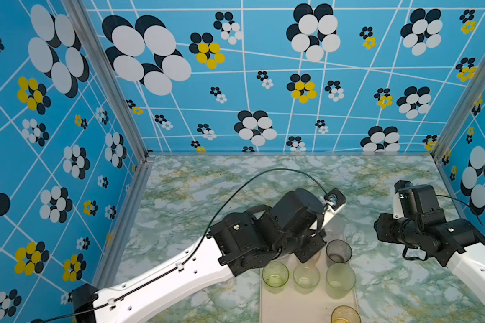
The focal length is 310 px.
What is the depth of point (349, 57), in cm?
96.9
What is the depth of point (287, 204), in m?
0.464
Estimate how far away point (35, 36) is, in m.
0.722
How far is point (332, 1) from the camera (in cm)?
84.7
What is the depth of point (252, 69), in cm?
100.4
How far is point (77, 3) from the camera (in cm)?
81.3
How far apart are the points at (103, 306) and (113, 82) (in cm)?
82.3
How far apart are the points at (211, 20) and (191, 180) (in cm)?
54.5
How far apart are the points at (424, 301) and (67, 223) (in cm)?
100.5
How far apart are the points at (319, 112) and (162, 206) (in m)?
0.656
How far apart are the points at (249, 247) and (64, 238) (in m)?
0.644
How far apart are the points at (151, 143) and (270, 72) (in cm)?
56.4
